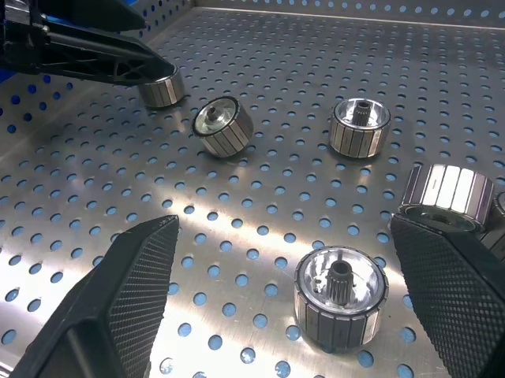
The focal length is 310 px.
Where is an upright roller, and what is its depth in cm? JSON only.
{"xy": [340, 295], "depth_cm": 12.3}
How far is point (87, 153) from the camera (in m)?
0.25
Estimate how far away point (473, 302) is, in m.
0.06
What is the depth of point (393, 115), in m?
0.25
